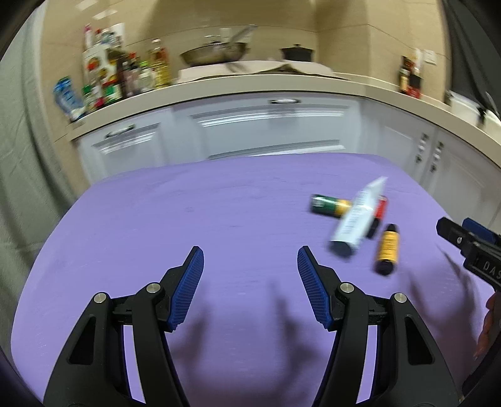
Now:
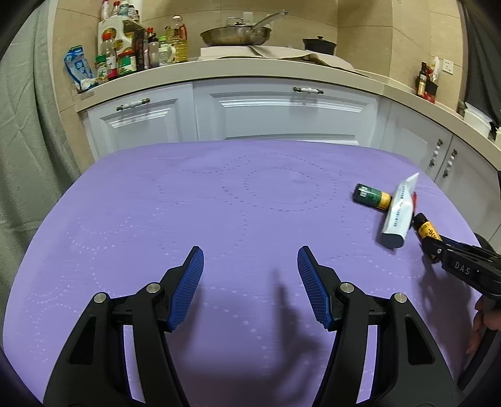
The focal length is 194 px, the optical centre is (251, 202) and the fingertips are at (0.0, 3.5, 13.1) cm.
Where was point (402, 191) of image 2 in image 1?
[360, 197]
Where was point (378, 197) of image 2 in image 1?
[336, 205]
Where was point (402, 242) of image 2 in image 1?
[351, 249]
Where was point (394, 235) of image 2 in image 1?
[343, 244]
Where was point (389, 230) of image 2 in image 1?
[337, 238]
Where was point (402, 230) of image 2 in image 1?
[354, 237]
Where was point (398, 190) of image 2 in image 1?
[357, 196]
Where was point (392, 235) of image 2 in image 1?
[341, 244]
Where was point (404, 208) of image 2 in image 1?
[362, 215]
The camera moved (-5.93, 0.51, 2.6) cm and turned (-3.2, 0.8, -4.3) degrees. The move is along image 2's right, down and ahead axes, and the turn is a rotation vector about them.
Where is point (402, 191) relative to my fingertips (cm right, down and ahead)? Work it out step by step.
Match in image 1: (360, 197)
Lens distortion: too large to triangulate
Depth ≈ 19.3 cm
Right of the camera ≈ 19.3 cm
Down from the camera ≈ -1.5 cm
From the fingertips = (right, down, depth) - fingertips = (19.3, -1.5, 19.3) - (0.0, 3.5, 13.1) = (19.3, -5.0, 6.2) cm
If I closed now, would that point be between the fingertips? no
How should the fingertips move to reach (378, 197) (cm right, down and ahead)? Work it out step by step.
Match in image 1: (336, 205)
Lens distortion: too large to triangulate
Depth ≈ 21.7 cm
Right of the camera ≈ 16.8 cm
Down from the camera ≈ -0.7 cm
From the fingertips = (right, down, depth) - fingertips = (16.8, -0.7, 21.7) - (0.0, 3.5, 13.1) = (16.8, -4.2, 8.6) cm
If I closed now, would that point be between the fingertips? no
